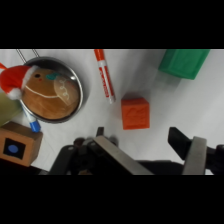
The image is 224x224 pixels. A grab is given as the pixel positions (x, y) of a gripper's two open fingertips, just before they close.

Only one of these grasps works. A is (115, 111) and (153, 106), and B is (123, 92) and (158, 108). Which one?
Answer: A

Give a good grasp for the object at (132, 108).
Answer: [[117, 113], [151, 111]]

